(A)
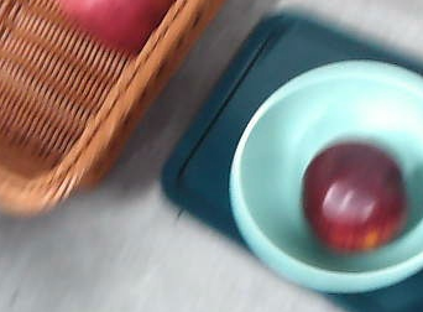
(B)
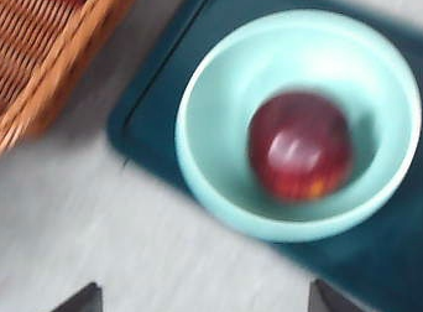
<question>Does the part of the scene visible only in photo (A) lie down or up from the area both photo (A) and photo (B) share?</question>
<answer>Up.</answer>
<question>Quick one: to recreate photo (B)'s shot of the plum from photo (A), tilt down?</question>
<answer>Yes.</answer>
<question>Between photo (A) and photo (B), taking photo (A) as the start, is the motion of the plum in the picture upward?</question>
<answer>Yes.</answer>
